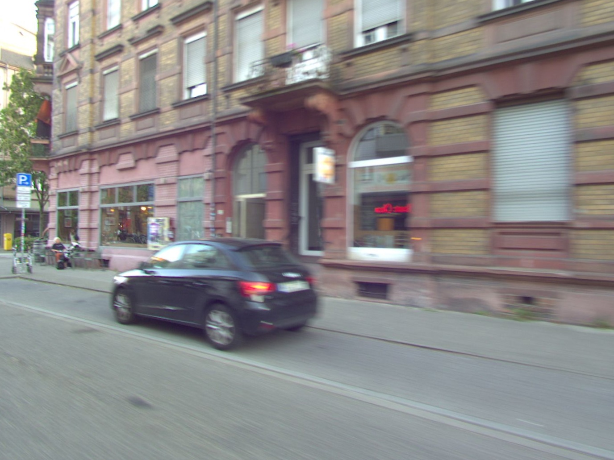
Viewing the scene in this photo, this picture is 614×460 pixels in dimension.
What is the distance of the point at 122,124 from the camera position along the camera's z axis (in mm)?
15300

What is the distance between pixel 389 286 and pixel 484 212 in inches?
90.1

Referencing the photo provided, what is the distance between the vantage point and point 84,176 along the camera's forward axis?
16.5 metres

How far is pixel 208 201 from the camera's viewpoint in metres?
12.6

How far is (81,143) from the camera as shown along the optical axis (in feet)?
55.0

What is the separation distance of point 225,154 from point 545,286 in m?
8.03

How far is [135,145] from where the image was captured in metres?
14.8

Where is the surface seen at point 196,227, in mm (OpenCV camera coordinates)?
(-3311, -84, 13035)

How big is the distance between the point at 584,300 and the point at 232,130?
28.4 ft

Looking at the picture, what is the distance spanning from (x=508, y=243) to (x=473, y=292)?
3.39 ft

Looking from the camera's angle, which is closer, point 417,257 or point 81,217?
point 417,257

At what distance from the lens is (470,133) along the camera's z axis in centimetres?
860

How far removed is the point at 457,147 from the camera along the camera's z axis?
8672 millimetres

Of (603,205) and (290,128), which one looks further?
(290,128)

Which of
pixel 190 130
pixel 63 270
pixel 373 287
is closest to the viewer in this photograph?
pixel 373 287

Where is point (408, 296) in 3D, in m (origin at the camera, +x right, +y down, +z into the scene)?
(1.96, 1.25, 8.97)

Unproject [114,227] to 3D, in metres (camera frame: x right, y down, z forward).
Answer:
(-7.53, -0.09, 16.72)

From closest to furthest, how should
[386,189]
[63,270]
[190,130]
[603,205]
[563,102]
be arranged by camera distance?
[603,205] < [563,102] < [386,189] < [190,130] < [63,270]

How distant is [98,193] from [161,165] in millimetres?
3946

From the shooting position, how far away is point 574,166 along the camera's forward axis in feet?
25.4

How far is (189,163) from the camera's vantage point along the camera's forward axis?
43.6 feet

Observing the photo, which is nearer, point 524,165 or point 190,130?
point 524,165

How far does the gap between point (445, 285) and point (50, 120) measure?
63.7 feet
